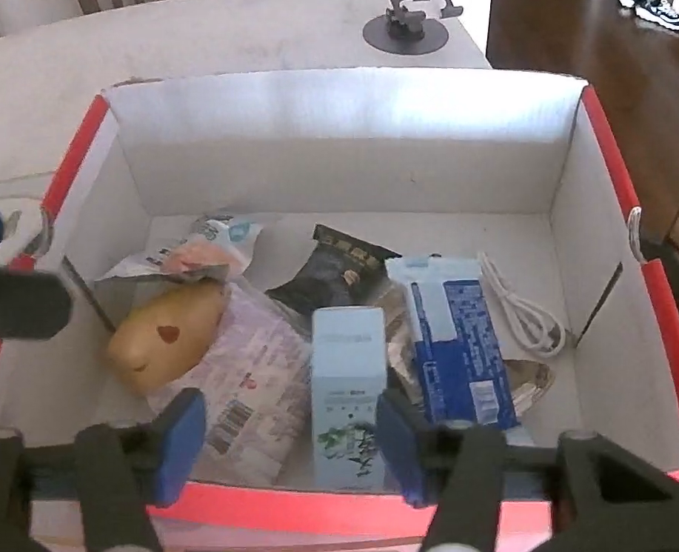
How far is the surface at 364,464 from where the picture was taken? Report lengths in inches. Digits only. 9
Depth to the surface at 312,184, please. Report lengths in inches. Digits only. 13
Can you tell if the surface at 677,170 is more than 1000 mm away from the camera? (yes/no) Yes.
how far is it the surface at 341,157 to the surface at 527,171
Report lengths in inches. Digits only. 5
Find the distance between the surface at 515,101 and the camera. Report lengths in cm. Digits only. 28
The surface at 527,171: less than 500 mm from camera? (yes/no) Yes.
